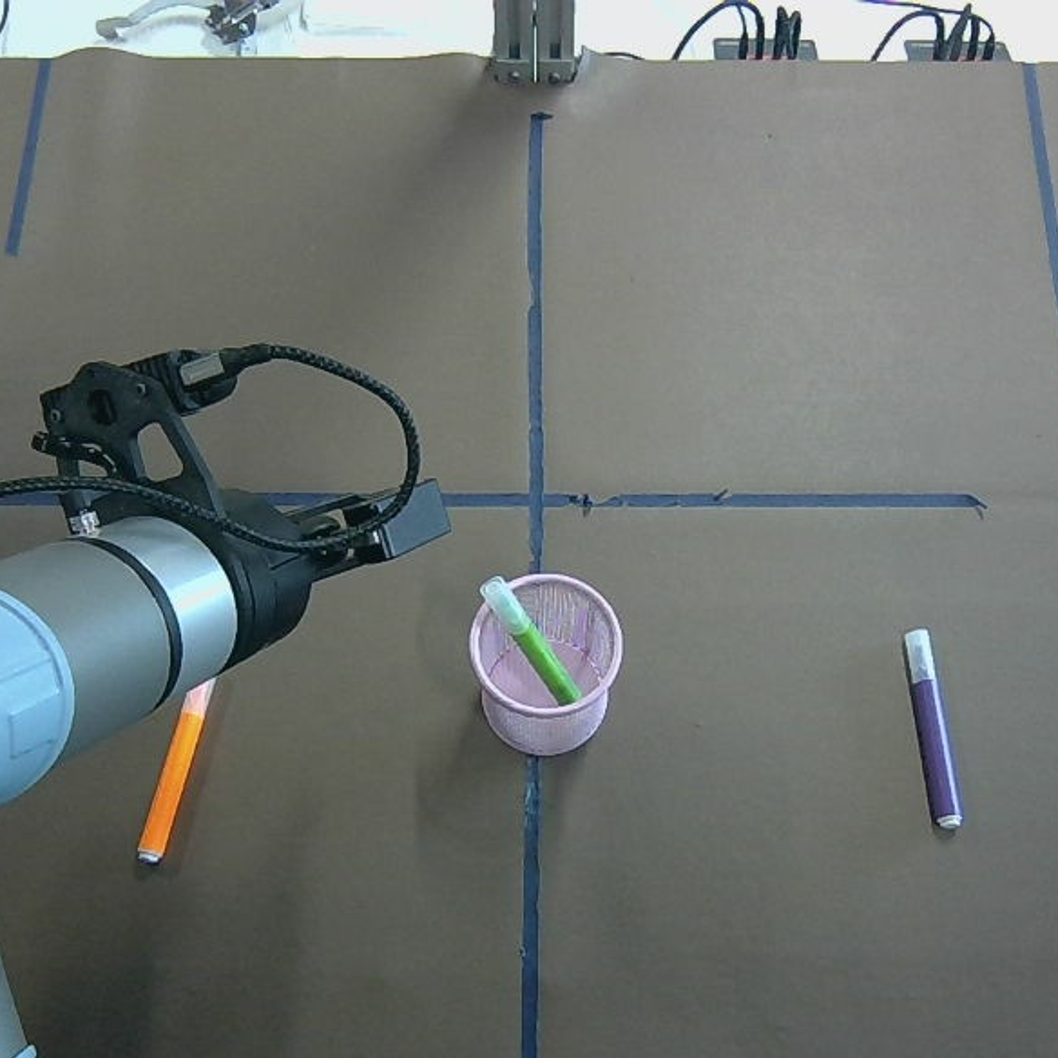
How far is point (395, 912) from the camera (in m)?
0.80
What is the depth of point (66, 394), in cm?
52.1
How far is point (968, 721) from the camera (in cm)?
84.3
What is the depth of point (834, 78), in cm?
103.6
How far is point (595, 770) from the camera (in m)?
0.83
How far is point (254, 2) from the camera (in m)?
1.18
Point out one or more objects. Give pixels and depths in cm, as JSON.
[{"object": "black power strip", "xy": [750, 42], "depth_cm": 113.3}, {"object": "aluminium frame post", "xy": [533, 40], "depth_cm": 99.2}]
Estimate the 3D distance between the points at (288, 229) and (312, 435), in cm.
18.5
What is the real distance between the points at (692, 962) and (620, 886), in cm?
6.5
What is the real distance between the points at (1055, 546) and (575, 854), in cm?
40.3
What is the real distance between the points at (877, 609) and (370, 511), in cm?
42.6
